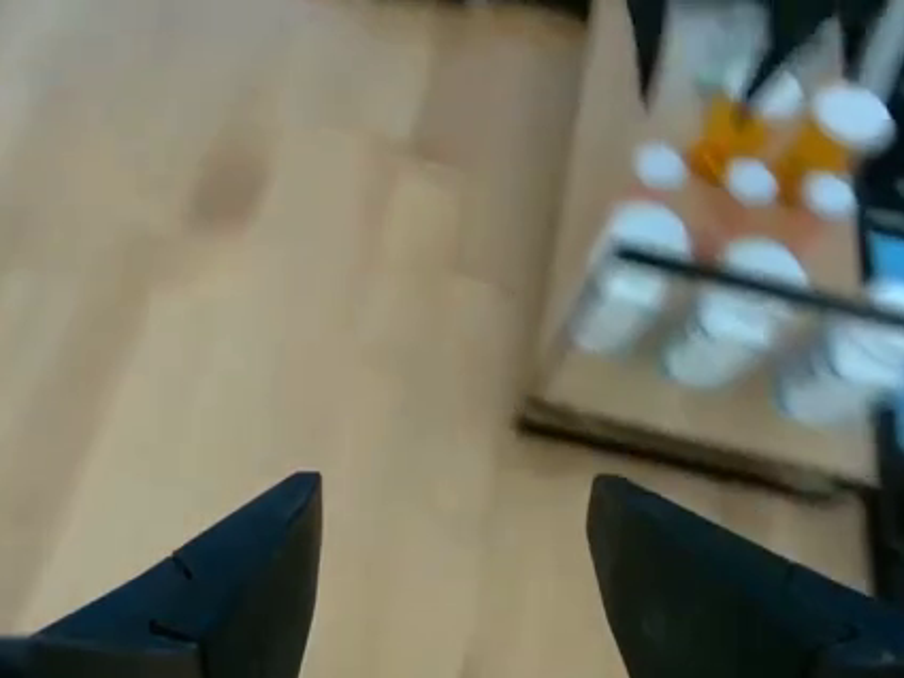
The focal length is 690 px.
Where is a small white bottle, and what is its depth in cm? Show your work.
Pixel: (627, 291)
Opposite edges: (589, 350), (666, 208)
Span in the image = √((666 − 589)² + (350 − 208)²) = 162 px
Physical span ≈ 9.0 cm
Distance = focal length × physical span / span in the image = 690 × 9.0 / 162 = 38.3 cm
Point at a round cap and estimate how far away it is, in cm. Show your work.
Pixel: (849, 109)
Opposite edges: (817, 92), (890, 140)
Span in the image = √((890 − 817)² + (140 − 92)²) = 87 px
Physical span ≈ 5.2 cm
Distance = focal length × physical span / span in the image = 690 × 5.2 / 87 = 41.2 cm
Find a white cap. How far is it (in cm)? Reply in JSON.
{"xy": [659, 167], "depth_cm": 39.3}
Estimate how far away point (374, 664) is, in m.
0.37
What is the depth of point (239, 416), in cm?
42.3
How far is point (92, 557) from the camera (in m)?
0.38
